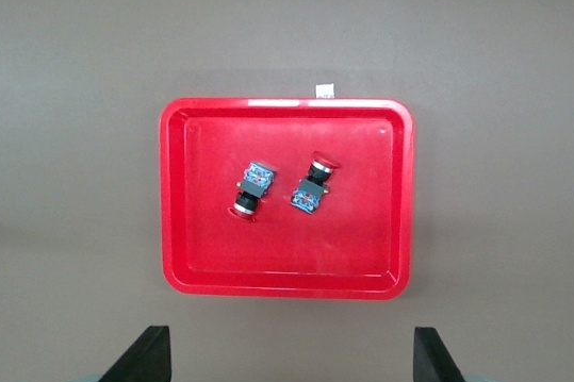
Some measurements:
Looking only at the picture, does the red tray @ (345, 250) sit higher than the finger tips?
Yes.
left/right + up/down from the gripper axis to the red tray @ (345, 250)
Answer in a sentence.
Move the gripper 5 centimeters to the right and 7 centimeters down.
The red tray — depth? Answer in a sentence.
Seen from the camera, the red tray lies at a depth of 57 centimeters.
